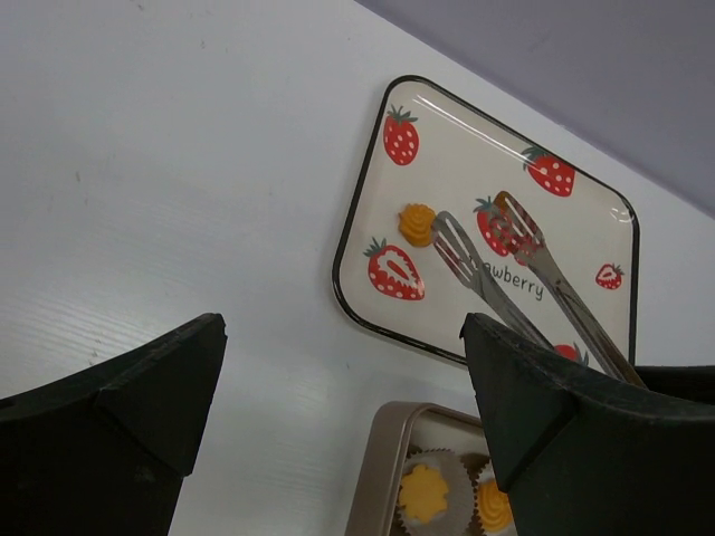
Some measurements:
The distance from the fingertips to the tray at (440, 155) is 33.0 centimeters.
